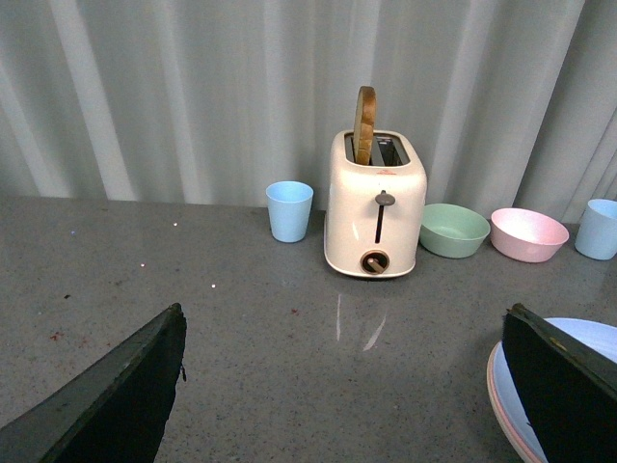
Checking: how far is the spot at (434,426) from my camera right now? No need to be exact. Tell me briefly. The estimated depth of the spot at (434,426) from the camera is 0.38 meters.
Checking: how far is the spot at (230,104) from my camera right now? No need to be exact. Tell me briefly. The estimated depth of the spot at (230,104) from the camera is 0.69 meters.
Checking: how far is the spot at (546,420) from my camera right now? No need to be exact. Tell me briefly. The estimated depth of the spot at (546,420) from the camera is 0.08 meters.
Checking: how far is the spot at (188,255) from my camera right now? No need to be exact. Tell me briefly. The estimated depth of the spot at (188,255) from the camera is 0.62 meters.
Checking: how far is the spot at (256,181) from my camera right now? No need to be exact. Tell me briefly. The estimated depth of the spot at (256,181) from the camera is 0.76 meters.
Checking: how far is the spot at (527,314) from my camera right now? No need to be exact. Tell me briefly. The estimated depth of the spot at (527,314) from the camera is 0.09 meters.
